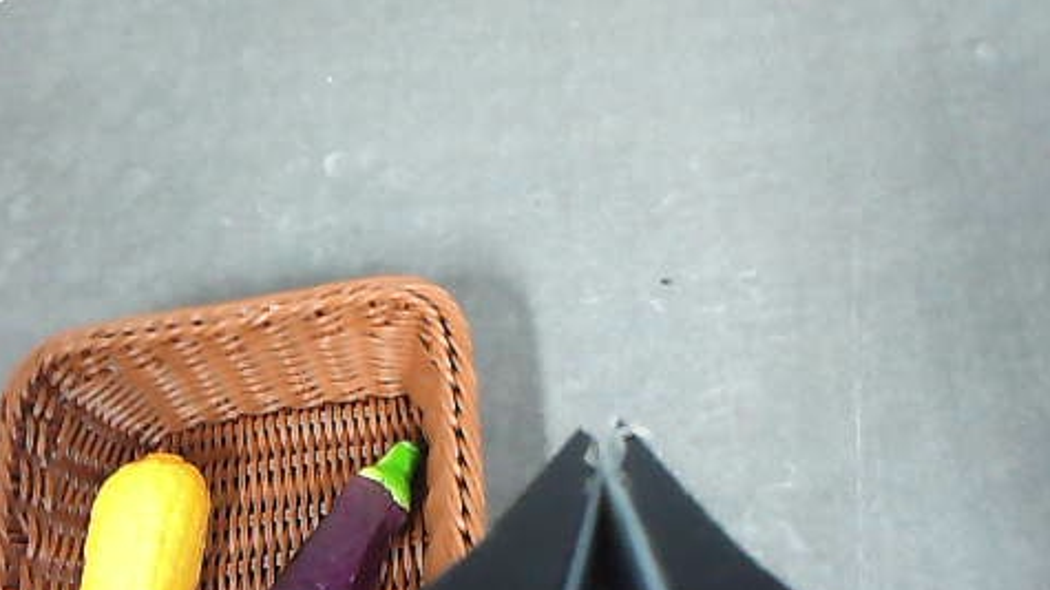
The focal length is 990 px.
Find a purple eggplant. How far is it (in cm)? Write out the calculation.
Position in the image: (339, 551)
Edges: (317, 528), (380, 573)
Apparent size = √((380 - 317)² + (573 - 528)²) = 77 px
True size ≈ 3.1 cm
Depth = focal length × true size / apparent size = 990 × 3.1 / 77 = 39.9 cm
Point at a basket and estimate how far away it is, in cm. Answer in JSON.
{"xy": [454, 398], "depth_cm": 40.1}
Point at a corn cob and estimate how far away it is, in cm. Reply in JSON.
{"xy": [138, 551], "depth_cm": 38.4}
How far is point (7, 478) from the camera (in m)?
0.385
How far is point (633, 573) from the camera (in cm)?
10.1
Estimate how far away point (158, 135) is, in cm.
53.6
